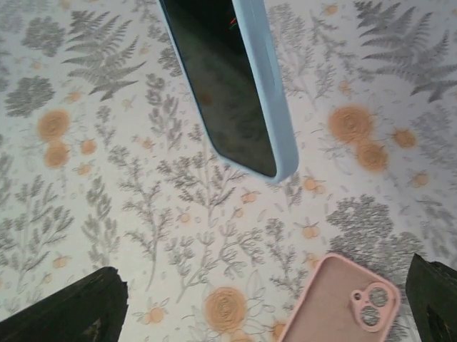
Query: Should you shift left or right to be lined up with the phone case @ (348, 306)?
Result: right
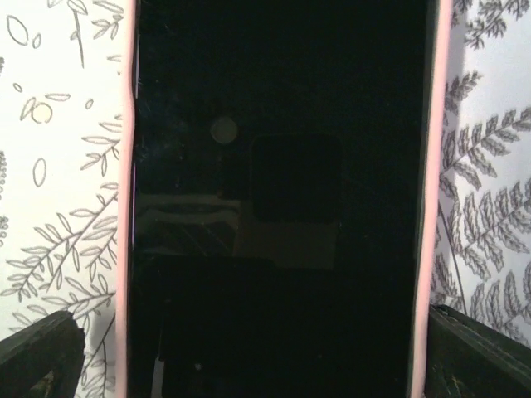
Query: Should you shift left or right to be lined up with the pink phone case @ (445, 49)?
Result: right
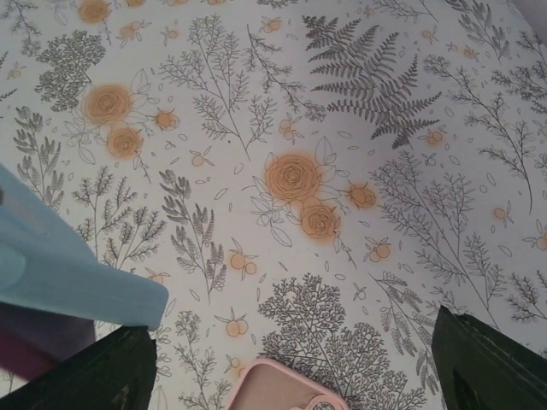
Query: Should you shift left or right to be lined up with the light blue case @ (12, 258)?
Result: left
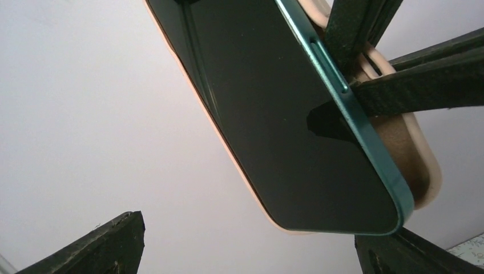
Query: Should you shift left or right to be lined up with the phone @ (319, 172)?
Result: right
